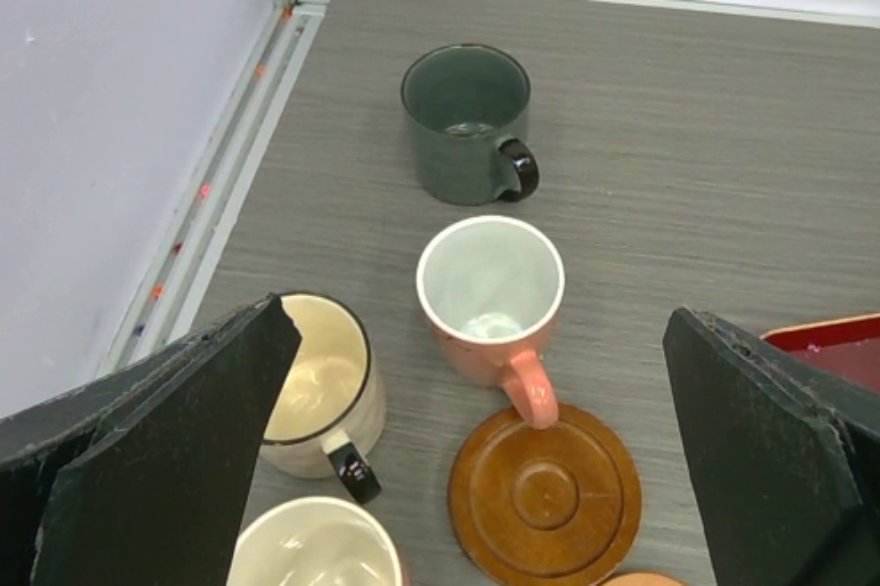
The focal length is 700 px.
### If the gripper wants to steer clear of the dark mug at x=464, y=91, which way should it move laterally?
right

### Up or down in the image: which way must the cream mug at x=492, y=273 move to reach the dark mug at x=464, y=91?
up

